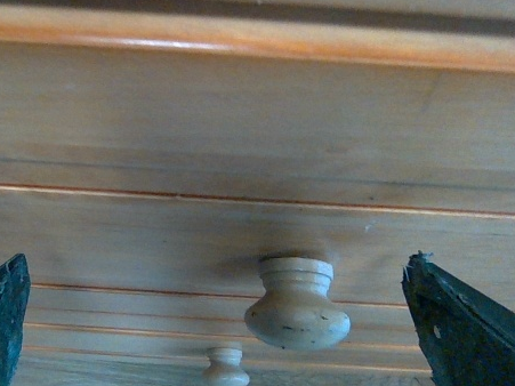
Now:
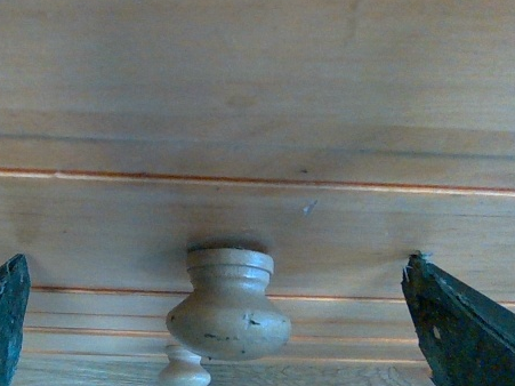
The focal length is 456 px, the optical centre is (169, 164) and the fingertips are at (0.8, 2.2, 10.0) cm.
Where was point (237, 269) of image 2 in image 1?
[305, 275]
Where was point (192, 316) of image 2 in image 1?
[271, 312]
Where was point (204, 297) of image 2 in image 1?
[279, 297]
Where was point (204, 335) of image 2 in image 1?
[282, 327]
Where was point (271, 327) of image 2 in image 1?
[336, 322]
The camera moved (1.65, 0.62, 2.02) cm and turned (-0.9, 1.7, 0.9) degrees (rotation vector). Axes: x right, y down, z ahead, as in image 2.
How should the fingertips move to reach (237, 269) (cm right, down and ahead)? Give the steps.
Same point in image 1: (305, 275)
Lens distortion: small
Corrected for the turn = (305, 275) rotated by (0.9, -1.7, -0.9) degrees = (292, 265)
Disparity in x = 292 - 237 = 55 px
Pixels from centre = 292 - 169 = 123 px
Depth = (focal length * move right - pixels from centre * move ahead) / disparity = (456 * 1.65 - 123 * 2.02) / 55 = (752.4 - 248.46) / 55 = 503.94 / 55 = 9.2 cm
Right of the camera = (x - centre x) * depth / focal length = (237 - 169) * 9.2 / 456 = 1.4 cm
Down from the camera = (y - centre y) * depth / focal length = (269 - 164) * 9.2 / 456 = 2.1 cm
Offset = (right, down, depth) - fingertips = (1.4, 2.1, 9.2) - (0.8, 2.2, 10.0) = (0.6, -0.1, -0.8) cm
Between the fingers? yes
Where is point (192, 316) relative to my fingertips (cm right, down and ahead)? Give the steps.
Same point in image 1: (271, 312)
Lens distortion: small
Corrected for the turn = (271, 312) rotated by (0.9, -1.7, -0.9) degrees = (259, 302)
Disparity in x = 259 - 192 = 67 px
Pixels from centre = 259 - 169 = 90 px
Depth = (focal length * move right - pixels from centre * move ahead) / disparity = (456 * 1.65 - 90 * 2.02) / 67 = (752.4 - 181.8) / 67 = 570.6 / 67 = 8.5 cm
Right of the camera = (x - centre x) * depth / focal length = (192 - 169) * 8.5 / 456 = 0.4 cm
Down from the camera = (y - centre y) * depth / focal length = (316 - 164) * 8.5 / 456 = 2.8 cm
Offset = (right, down, depth) - fingertips = (0.4, 2.8, 8.5) - (0.8, 2.2, 10.0) = (-0.4, 0.6, -1.5) cm
Between the fingers? yes
